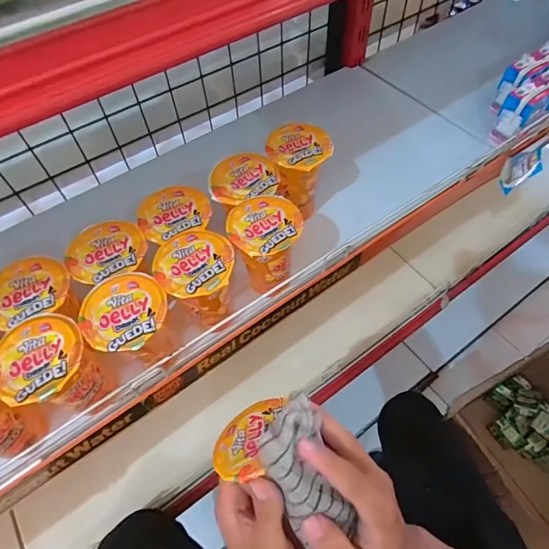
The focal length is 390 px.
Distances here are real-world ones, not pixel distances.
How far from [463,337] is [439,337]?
0.06 meters

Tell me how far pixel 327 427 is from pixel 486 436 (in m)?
1.00

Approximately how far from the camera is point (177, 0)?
0.23 metres

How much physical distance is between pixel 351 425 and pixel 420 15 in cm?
91.2

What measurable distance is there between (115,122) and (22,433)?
400mm

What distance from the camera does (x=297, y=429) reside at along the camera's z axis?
26.2 cm

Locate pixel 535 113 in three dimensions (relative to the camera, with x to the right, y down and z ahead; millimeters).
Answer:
(348, -216, 525)

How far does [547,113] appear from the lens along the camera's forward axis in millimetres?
538

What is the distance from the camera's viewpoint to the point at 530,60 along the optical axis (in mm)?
546

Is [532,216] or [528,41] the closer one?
[528,41]

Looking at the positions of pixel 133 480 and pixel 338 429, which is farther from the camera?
pixel 133 480

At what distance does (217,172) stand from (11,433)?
29.9 centimetres

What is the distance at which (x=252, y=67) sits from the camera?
60.9 centimetres

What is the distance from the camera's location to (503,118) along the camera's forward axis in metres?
0.54

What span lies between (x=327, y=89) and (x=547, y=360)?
89.0 centimetres

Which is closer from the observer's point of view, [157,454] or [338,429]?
[338,429]

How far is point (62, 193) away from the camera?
56.9 centimetres

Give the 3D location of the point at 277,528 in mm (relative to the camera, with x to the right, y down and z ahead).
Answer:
(2, 176, 271)

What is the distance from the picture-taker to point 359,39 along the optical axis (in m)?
0.66

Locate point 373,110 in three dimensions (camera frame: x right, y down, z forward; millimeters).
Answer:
(172, -285, 682)

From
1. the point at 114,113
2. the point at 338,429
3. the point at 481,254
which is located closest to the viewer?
the point at 338,429

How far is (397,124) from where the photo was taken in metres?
0.65

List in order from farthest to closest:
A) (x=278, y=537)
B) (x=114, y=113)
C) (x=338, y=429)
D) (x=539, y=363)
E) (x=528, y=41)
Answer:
1. (x=539, y=363)
2. (x=528, y=41)
3. (x=114, y=113)
4. (x=338, y=429)
5. (x=278, y=537)
